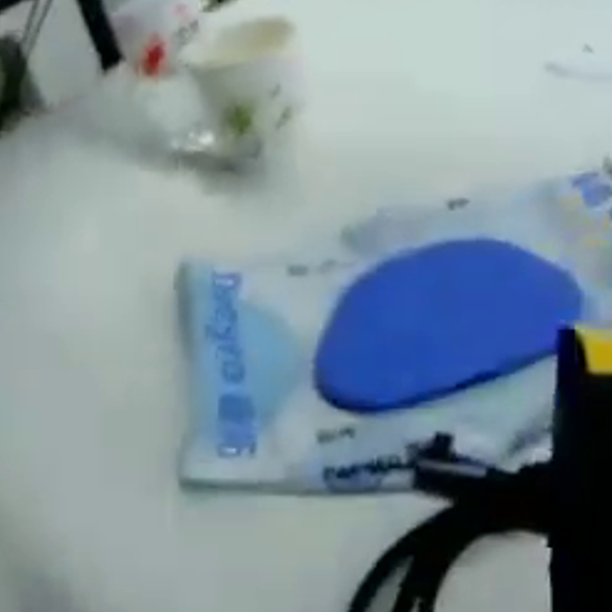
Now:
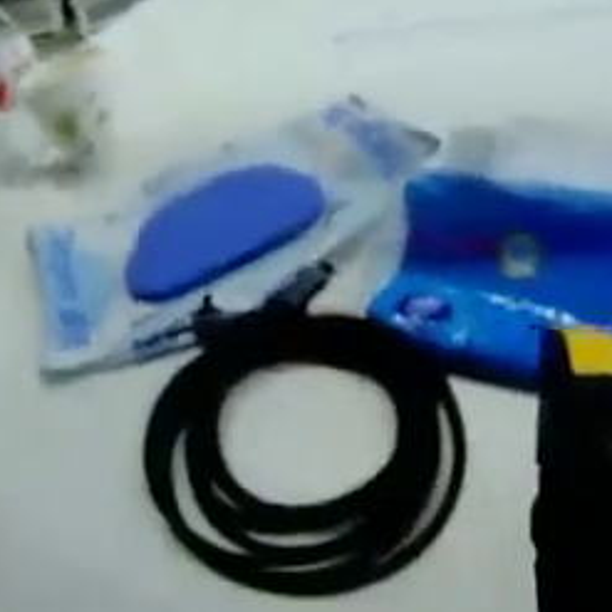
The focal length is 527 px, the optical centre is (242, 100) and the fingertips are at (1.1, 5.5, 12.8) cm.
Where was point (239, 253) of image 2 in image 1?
[476, 372]
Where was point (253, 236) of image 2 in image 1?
[498, 351]
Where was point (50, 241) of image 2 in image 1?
[212, 289]
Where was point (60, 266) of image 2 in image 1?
[224, 331]
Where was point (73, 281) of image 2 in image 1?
[239, 354]
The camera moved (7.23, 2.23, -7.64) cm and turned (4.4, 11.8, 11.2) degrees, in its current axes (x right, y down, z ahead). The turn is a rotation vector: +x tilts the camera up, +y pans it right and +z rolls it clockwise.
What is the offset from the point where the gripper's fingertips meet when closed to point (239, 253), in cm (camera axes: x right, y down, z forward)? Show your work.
In image 1: (476, 372)
Lens distortion: too large to triangulate
Depth by eye ≈ 24.4 cm
Right of the camera ≈ -0.2 cm
Down from the camera ≈ 7.3 cm
From the fingertips = (right, down, depth) - fingertips = (-0.2, 7.3, 24.4) - (1.1, 5.5, 12.8) = (-1.3, 1.8, 11.6) cm
Between the fingers? no
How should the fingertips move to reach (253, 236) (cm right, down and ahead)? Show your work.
In image 1: (498, 351)
Lens distortion: too large to triangulate
Depth by eye ≈ 25.0 cm
Right of the camera = (x - centre x) × depth / focal length = (253 - 242) × 25.0 / 527 = 0.5 cm
Down from the camera = (y - centre y) × depth / focal length = (236 - 100) × 25.0 / 527 = 6.5 cm
From the fingertips = (right, down, depth) - fingertips = (0.5, 6.5, 25.0) - (1.1, 5.5, 12.8) = (-0.6, 1.0, 12.2) cm
Between the fingers? no
